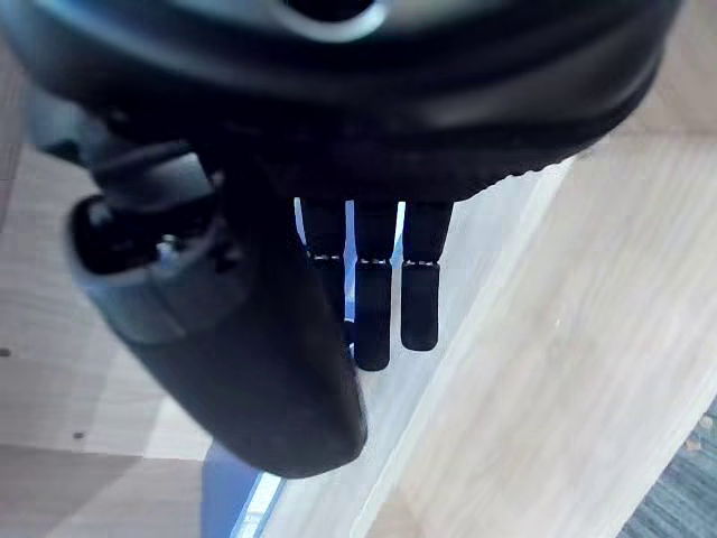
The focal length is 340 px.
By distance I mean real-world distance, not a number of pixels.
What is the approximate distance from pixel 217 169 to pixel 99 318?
1.748 ft

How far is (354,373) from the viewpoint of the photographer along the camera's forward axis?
83 mm

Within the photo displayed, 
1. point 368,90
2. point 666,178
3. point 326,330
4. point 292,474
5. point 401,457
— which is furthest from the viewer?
point 666,178

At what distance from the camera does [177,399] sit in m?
0.068

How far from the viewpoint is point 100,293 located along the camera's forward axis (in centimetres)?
5.0

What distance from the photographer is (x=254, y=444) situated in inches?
3.07

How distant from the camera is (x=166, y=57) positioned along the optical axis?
0.129 ft

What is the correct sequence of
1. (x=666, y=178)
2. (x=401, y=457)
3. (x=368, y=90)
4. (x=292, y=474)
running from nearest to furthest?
(x=368, y=90), (x=292, y=474), (x=401, y=457), (x=666, y=178)

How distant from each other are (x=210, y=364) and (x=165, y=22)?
0.162 feet

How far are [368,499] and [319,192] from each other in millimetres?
264

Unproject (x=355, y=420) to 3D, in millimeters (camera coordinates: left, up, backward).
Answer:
(3, -38, -87)

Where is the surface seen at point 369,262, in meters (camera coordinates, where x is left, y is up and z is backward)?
(-0.001, 0.004, -0.138)

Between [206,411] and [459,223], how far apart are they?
0.739 ft

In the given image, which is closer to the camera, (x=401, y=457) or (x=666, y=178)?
(x=401, y=457)

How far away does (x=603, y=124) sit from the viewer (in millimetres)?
61

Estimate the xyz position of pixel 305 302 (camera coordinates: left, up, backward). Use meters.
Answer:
(0.011, -0.006, -0.063)

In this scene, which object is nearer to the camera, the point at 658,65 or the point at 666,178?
the point at 658,65

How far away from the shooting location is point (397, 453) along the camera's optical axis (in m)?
0.244

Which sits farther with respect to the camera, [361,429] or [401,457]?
[401,457]

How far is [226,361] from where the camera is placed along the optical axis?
60mm

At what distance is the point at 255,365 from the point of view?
6.2 cm

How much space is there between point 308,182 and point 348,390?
0.048 meters
